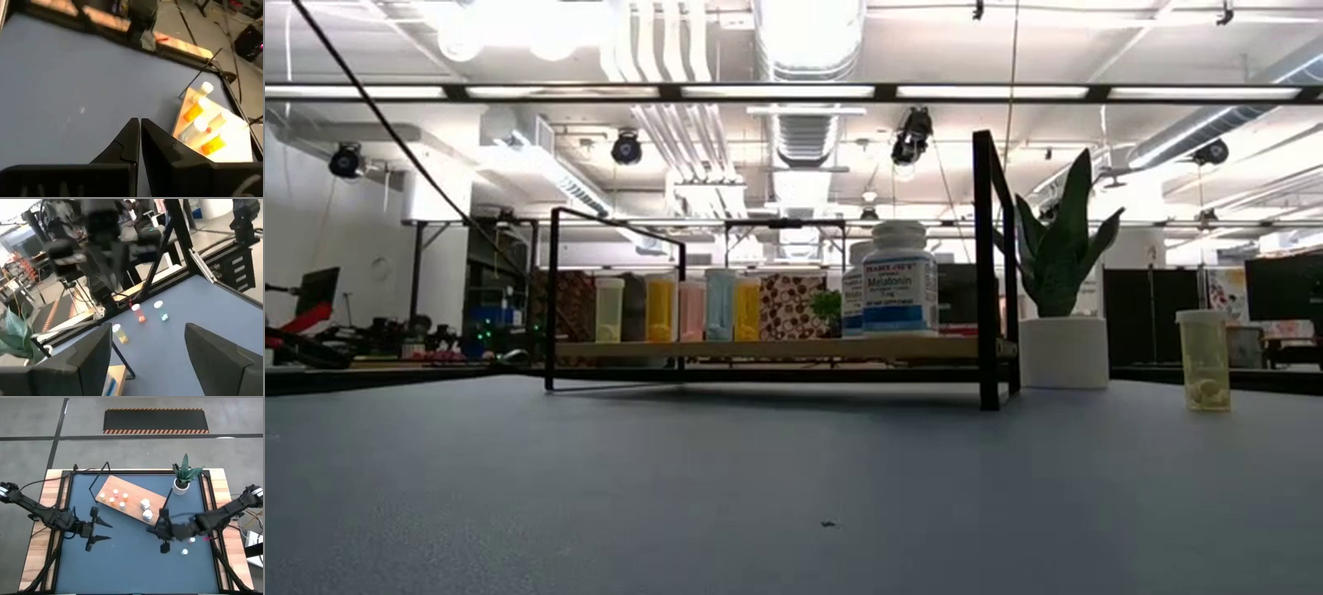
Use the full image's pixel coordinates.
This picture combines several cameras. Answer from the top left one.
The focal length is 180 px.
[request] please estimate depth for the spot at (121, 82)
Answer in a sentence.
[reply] From where the picture was taken, the spot at (121, 82) is about 18.7 inches away.
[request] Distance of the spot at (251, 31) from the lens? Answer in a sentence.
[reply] The estimated depth of the spot at (251, 31) from the camera is 115.8 inches.
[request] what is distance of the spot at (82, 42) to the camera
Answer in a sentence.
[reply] Seen from the camera, the spot at (82, 42) lies at a depth of 20.5 inches.
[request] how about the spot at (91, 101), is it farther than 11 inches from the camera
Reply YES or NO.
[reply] YES
